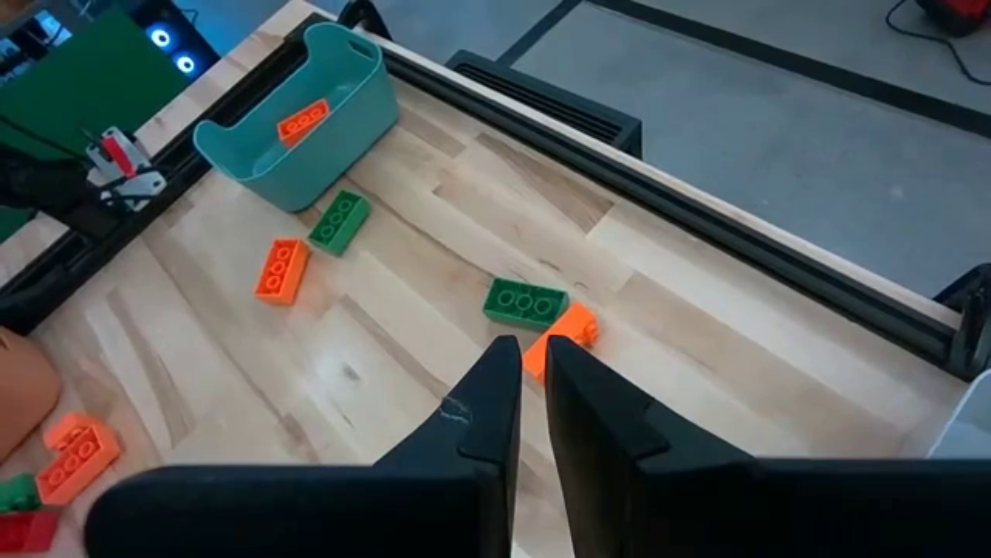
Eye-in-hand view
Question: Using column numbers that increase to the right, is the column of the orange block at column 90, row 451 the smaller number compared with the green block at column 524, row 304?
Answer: yes

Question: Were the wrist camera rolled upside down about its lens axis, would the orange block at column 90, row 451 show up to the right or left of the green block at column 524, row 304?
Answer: right

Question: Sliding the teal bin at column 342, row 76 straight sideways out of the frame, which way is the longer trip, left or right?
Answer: right

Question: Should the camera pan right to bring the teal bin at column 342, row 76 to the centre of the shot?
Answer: no

